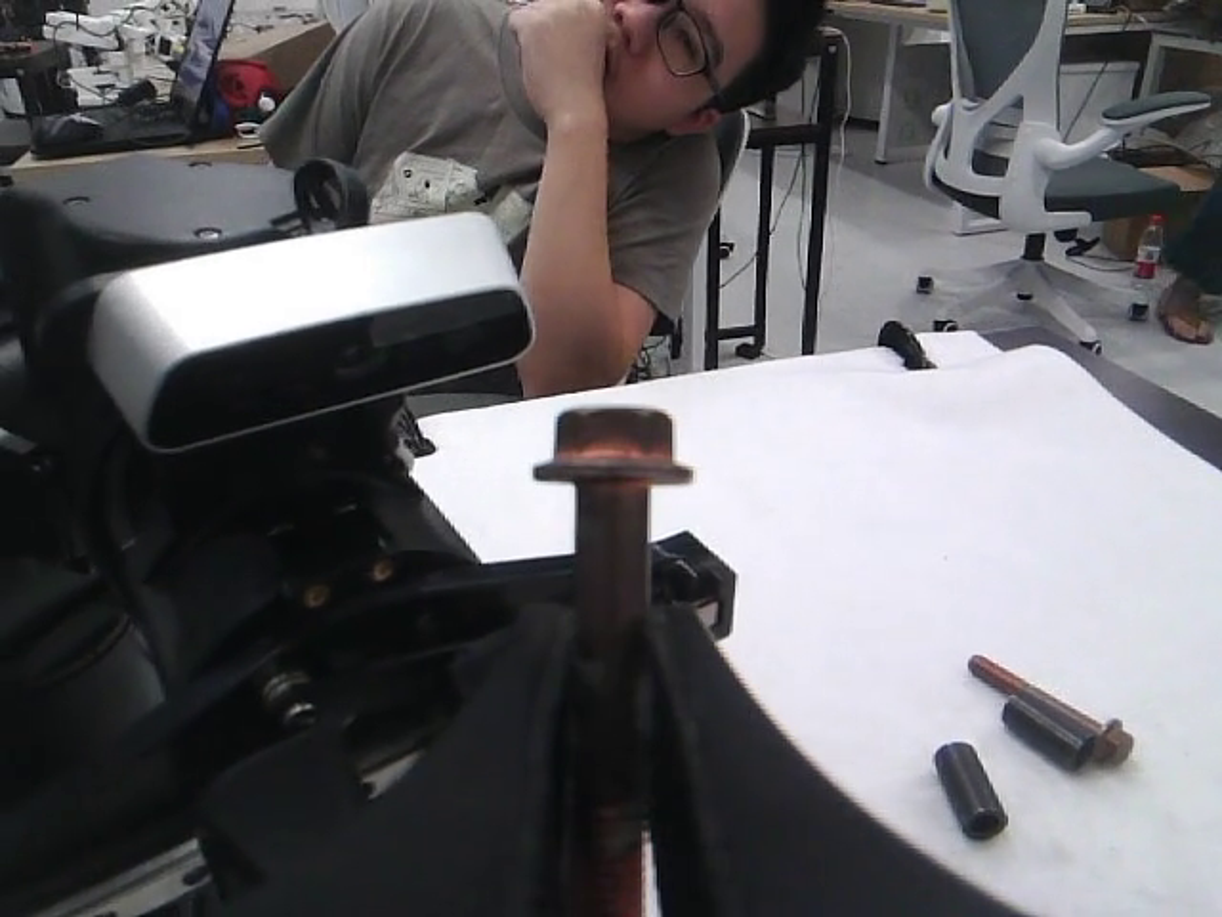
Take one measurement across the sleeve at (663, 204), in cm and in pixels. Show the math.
Physical size ≈ 15.1 cm
Opposite edges: (634, 290), (688, 136)
Size in pixels = √((688 − 634)² + (290 − 136)²) = 163 px
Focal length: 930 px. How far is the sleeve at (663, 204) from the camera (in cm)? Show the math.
Depth = focal length × physical size ÷ size in pixels = 930 × 15.1 ÷ 163 = 86.2 cm
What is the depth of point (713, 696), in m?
0.09
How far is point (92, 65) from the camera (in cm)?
216.6
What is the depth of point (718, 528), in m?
0.56
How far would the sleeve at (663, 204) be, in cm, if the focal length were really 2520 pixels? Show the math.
Depth = focal length × physical size ÷ size in pixels = 2520 × 15.1 ÷ 163 = 233.4 cm
